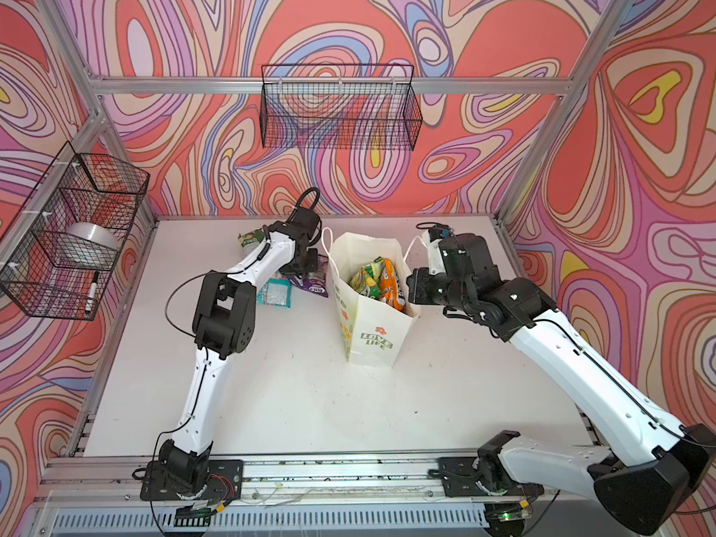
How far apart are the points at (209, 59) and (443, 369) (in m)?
0.956
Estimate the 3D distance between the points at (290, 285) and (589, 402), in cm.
72.4
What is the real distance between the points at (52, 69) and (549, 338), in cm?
107.3
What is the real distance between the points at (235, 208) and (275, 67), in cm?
48.2
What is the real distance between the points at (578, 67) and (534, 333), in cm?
79.5
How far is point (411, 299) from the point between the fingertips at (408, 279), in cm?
10.7
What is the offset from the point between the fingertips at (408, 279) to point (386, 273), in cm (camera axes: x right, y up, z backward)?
-2.4, 0.8, -10.7
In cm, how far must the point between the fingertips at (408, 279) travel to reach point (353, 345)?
20.8
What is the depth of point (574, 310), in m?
0.941
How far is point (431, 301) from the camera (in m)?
0.669
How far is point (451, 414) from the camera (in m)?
0.835
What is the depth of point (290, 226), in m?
0.797
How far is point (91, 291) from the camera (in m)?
0.739
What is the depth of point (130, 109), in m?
0.979
